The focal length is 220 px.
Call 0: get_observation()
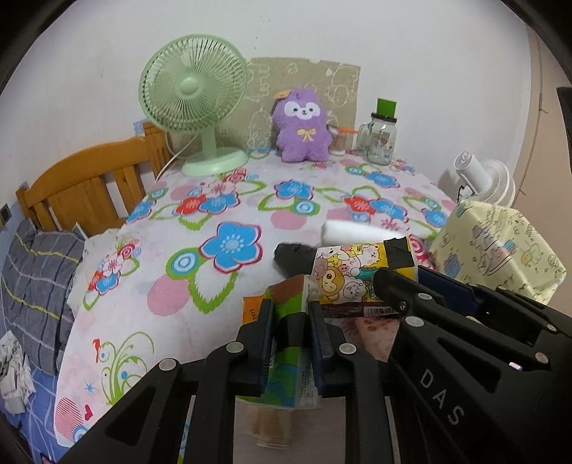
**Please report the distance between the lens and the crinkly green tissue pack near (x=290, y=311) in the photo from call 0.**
4.2 inches

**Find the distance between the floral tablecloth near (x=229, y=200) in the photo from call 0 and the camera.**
14.5 inches

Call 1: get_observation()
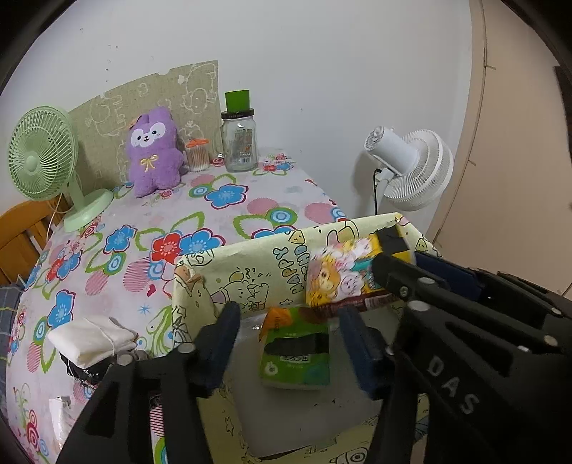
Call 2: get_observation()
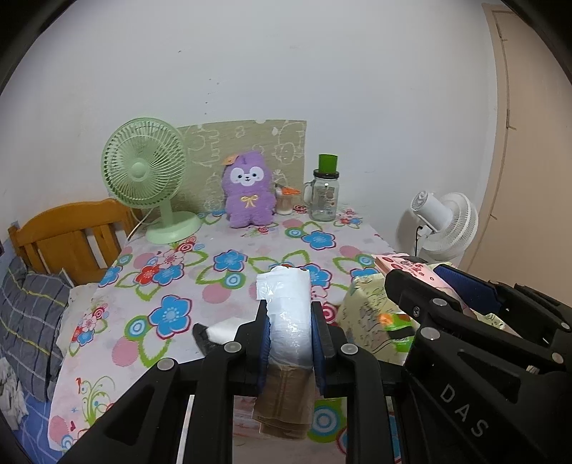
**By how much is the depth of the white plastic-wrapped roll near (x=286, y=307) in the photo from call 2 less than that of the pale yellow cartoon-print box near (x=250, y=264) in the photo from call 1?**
2.0 inches

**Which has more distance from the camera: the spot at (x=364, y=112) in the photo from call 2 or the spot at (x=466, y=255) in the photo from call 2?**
the spot at (x=466, y=255) in the photo from call 2

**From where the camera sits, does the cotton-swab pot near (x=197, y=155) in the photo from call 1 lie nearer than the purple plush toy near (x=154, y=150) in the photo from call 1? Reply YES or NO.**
NO

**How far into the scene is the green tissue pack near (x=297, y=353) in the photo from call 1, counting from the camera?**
6.3 inches

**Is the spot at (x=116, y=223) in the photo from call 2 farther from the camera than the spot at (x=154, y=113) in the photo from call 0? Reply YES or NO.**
YES

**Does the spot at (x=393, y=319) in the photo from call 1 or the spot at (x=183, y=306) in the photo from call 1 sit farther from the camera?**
the spot at (x=393, y=319) in the photo from call 1

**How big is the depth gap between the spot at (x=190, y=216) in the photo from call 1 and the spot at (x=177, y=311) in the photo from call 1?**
9.3 inches

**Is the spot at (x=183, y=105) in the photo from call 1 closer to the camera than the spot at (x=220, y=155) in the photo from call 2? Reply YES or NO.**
YES

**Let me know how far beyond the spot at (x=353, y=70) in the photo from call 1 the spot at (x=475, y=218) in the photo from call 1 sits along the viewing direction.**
11.3 inches

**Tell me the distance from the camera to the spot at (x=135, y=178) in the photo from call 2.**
14.5 inches

